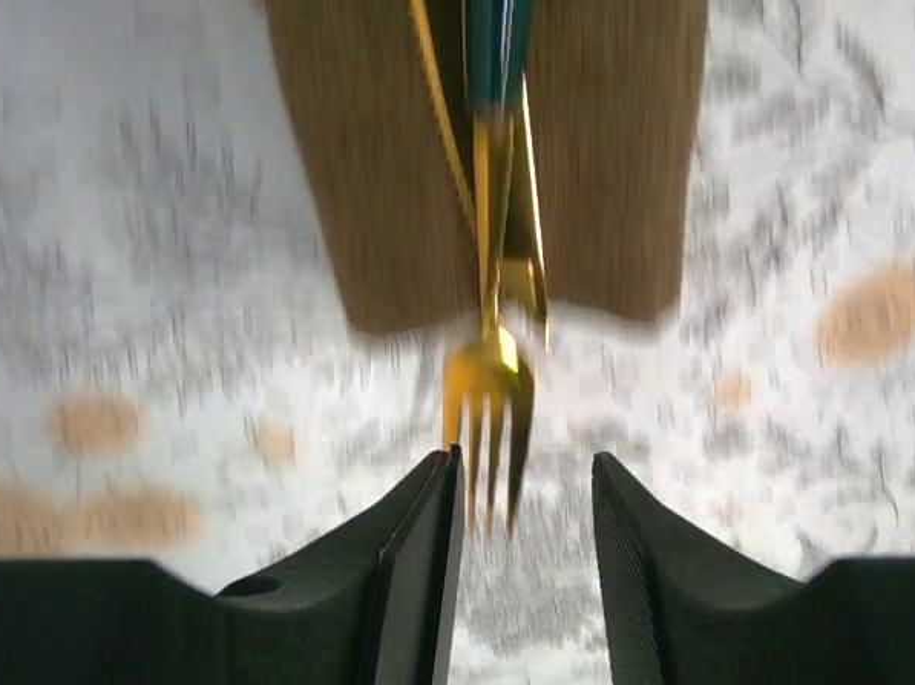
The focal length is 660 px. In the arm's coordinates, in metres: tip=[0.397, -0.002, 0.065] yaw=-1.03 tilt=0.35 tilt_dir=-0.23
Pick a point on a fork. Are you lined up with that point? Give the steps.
Fork: pixel (489, 399)
Going straight down, the gripper lands at: (498, 388)
Offset right in the picture ≈ -0.003 m
Offset up in the picture ≈ -0.003 m
Picture right, in the arm's axes = (cos(yaw), sin(yaw)) = (cos(-1.03), sin(-1.03)) = (0.515, -0.857)
Picture up, in the arm's axes = (-sin(yaw), cos(yaw)) = (0.857, 0.515)
Move = offset right · picture right + offset up · picture up = -0.003 · (0.515, -0.857) + (-0.003) · (0.857, 0.515) = (-0.004, 0.001) m
Target = tip + move = (0.397, -0.002) + (-0.004, 0.001) = (0.393, -0.001) m
Length of the move = √((-0.004)² + 0.001²) = 0.004 m
Lined up (within 0.02 m)? 0.004 < 0.02, so yes
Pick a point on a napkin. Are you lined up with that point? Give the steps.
Napkin: pixel (356, 169)
Going straight down, the gripper lands at: (498, 388)
Offset right in the picture ≈ -0.027 m
Offset up in the picture ≈ 0.060 m
Picture right, in the arm's axes = (cos(yaw), sin(yaw)) = (cos(-1.03), sin(-1.03)) = (0.515, -0.857)
Picture up, in the arm's axes = (-sin(yaw), cos(yaw)) = (0.857, 0.515)
Move = offset right · picture right + offset up · picture up = -0.027 · (0.515, -0.857) + 0.060 · (0.857, 0.515) = (0.038, 0.054) m
Target = tip + move = (0.397, -0.002) + (0.038, 0.054) = (0.435, 0.052) m
Length of the move = √(0.038² + 0.054²) = 0.066 m
Lined up (within 0.02 m)? 0.066 ≥ 0.02, so no
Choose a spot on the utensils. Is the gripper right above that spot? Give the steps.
Utensils: pixel (494, 201)
Going straight down, the gripper lands at: (498, 388)
Offset right in the picture ≈ 0.000 m
Offset up in the picture ≈ 0.052 m
Picture right, in the arm's axes = (cos(yaw), sin(yaw)) = (cos(-1.03), sin(-1.03)) = (0.515, -0.857)
Picture up, in the arm's axes = (-sin(yaw), cos(yaw)) = (0.857, 0.515)
Move = offset right · picture right + offset up · picture up = 0.000 · (0.515, -0.857) + 0.052 · (0.857, 0.515) = (0.045, 0.027) m
Target = tip + move = (0.397, -0.002) + (0.045, 0.027) = (0.442, 0.025) m
Length of the move = √(0.045² + 0.027²) = 0.052 m
Lined up (within 0.02 m)? 0.052 ≥ 0.02, so no
